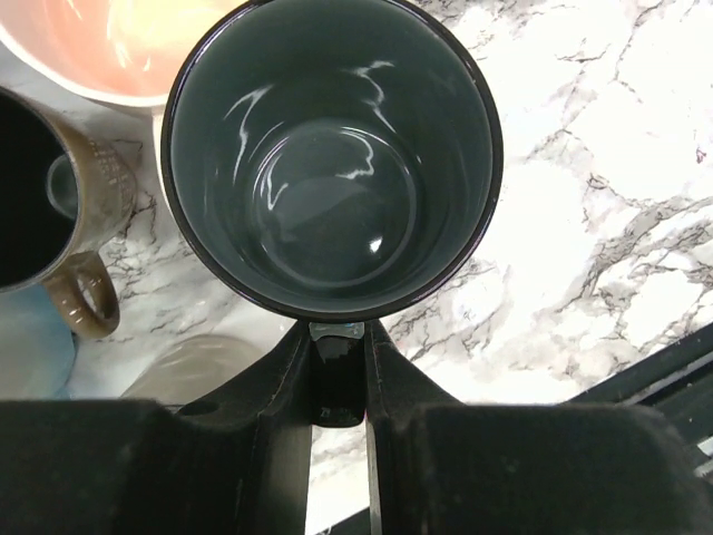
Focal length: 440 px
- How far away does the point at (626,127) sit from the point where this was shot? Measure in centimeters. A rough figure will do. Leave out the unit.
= 25
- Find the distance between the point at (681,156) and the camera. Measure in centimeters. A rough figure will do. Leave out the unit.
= 26
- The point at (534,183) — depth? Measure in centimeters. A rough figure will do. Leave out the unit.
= 25
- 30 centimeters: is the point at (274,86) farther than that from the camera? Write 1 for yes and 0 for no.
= 0
